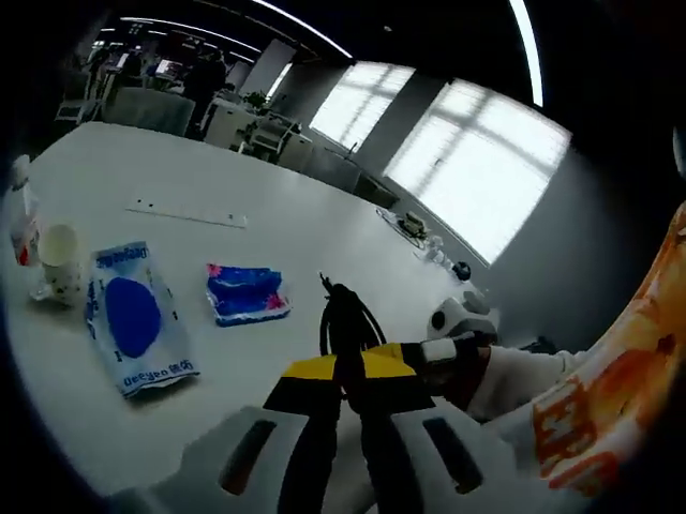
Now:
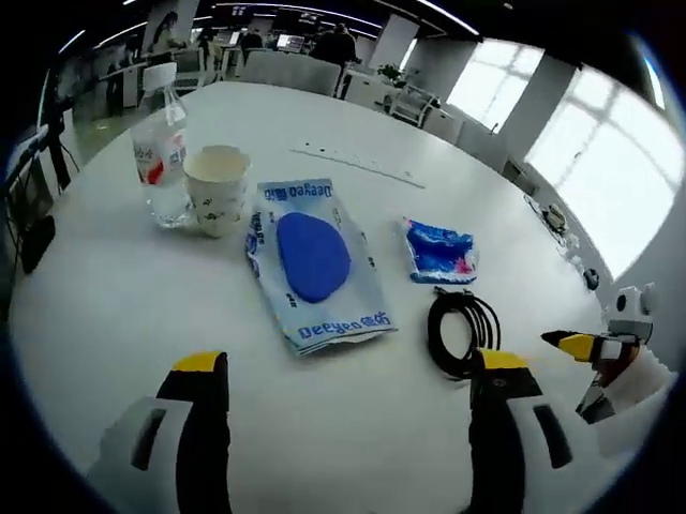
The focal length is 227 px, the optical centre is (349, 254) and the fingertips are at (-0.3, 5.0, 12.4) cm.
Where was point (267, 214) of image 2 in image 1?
[98, 282]
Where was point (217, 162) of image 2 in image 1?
[55, 246]
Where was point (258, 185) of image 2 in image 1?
[91, 255]
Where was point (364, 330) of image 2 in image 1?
[170, 376]
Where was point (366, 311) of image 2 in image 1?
[172, 359]
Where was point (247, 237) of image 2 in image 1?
[86, 305]
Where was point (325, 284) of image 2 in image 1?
[141, 340]
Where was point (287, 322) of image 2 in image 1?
[116, 374]
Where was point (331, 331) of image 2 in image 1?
[145, 379]
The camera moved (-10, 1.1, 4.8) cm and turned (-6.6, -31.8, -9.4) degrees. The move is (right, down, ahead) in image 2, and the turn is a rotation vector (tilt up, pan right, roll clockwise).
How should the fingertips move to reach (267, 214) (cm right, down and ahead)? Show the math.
Same point in image 1: (98, 282)
Lens distortion: too large to triangulate
Depth by eye ≈ 24.3 cm
Right of the camera ≈ -9.3 cm
Down from the camera ≈ -4.6 cm
From the fingertips = (right, down, depth) - fingertips = (-9.3, -4.6, 24.3) - (-0.3, 5.0, 12.4) = (-9.0, -9.6, 11.9) cm
Between the fingers? no
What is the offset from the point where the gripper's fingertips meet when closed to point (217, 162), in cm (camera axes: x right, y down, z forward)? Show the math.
Same point in image 1: (55, 246)
Lens distortion: too large to triangulate
Depth by eye ≈ 18.4 cm
Right of the camera ≈ -13.2 cm
Down from the camera ≈ -9.2 cm
From the fingertips = (right, down, depth) - fingertips = (-13.2, -9.2, 18.4) - (-0.3, 5.0, 12.4) = (-12.9, -14.2, 6.0) cm
Between the fingers? no
